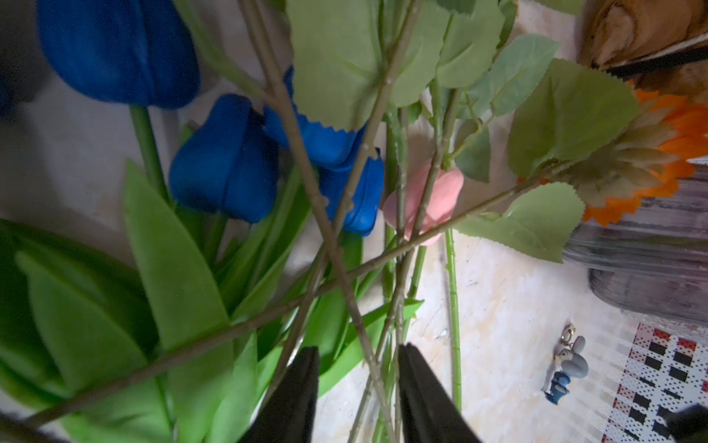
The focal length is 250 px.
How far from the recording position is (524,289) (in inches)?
9.97

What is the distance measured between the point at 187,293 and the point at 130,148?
57mm

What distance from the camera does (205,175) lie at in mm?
77

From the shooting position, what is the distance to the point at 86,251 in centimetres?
8.7

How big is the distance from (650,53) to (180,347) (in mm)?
361

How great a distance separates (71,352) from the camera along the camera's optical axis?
2.71 inches

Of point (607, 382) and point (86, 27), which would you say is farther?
point (607, 382)

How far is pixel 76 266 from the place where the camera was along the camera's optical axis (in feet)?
0.245

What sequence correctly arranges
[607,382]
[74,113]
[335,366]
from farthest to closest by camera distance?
[607,382], [335,366], [74,113]

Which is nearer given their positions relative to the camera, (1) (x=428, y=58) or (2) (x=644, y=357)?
(1) (x=428, y=58)

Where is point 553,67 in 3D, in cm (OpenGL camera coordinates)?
(13.1, 9.5, -16.7)

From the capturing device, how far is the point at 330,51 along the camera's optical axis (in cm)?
6.6

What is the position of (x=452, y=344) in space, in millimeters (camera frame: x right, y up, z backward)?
(79, -98, -207)

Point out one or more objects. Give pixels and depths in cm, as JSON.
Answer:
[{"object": "pink tulip", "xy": [442, 193], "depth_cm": 12.7}]

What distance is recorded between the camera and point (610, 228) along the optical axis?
0.207 metres

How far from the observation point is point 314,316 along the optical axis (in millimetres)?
118

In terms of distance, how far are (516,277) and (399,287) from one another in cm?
17.6

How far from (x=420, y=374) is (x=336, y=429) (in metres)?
0.118
